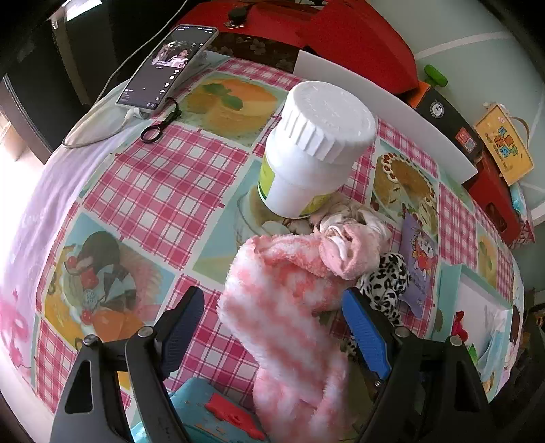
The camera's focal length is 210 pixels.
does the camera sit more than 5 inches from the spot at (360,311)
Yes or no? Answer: no
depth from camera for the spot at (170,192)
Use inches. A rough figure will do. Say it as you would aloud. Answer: six inches
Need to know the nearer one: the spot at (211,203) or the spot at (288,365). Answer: the spot at (288,365)
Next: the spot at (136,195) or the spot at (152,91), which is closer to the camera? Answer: the spot at (136,195)
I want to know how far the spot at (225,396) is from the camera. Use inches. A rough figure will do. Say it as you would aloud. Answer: five inches
